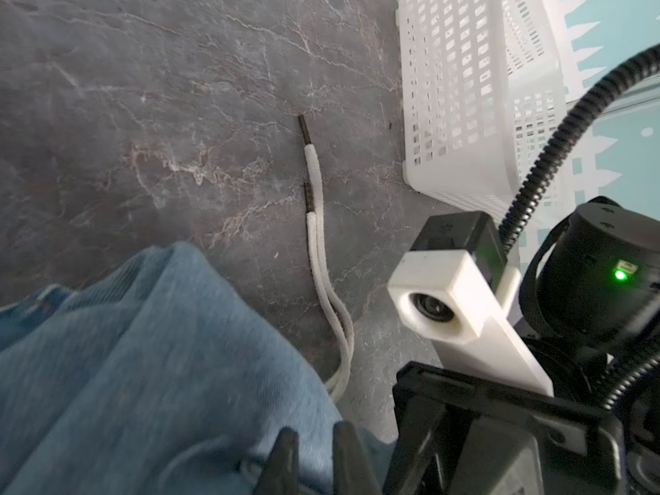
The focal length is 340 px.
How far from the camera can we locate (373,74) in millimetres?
298

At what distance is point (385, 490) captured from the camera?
0.447 feet

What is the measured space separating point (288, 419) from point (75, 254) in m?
0.09

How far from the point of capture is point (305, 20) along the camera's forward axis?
0.23m

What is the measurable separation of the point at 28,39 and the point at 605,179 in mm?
783

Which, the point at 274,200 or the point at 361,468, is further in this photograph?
the point at 274,200

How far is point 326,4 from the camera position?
249 mm

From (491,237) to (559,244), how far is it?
5.5cm

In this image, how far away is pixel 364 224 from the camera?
0.928 feet

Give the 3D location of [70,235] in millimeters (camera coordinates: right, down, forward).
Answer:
(-89, -4, 111)

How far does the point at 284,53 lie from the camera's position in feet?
0.69

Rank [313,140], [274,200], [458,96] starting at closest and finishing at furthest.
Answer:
[274,200]
[313,140]
[458,96]

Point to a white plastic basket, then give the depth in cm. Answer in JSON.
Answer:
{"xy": [479, 64], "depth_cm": 31.7}

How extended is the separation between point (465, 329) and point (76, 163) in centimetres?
15.4

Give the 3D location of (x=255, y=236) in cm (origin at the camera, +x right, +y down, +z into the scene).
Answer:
(-4.2, -0.6, 18.5)

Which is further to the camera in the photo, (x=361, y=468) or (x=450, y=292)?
(x=450, y=292)

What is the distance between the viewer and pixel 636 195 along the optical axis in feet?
1.99

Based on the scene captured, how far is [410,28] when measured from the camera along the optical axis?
1.142 ft
